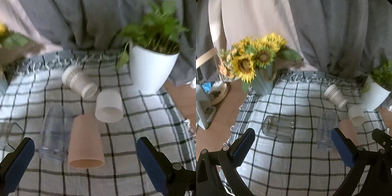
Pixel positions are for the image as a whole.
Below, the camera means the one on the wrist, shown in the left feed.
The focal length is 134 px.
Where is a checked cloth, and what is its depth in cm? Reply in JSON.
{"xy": [83, 194], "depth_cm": 23.6}
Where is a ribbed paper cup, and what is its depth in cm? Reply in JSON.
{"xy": [78, 81], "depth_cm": 36.7}
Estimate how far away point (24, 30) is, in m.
0.413
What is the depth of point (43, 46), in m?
0.511
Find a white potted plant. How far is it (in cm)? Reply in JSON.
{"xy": [151, 69], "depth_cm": 29.8}
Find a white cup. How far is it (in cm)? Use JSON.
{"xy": [108, 106], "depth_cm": 29.2}
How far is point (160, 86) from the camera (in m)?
0.362
